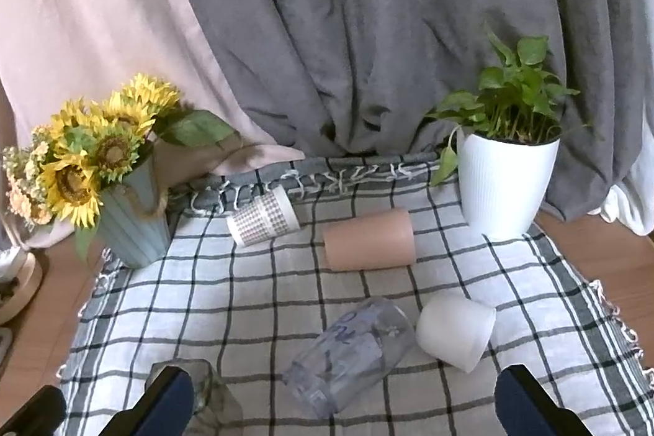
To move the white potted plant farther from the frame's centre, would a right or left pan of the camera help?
left
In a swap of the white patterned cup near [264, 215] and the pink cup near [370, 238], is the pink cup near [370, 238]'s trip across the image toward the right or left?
left
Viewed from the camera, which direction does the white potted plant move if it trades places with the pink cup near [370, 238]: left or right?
left
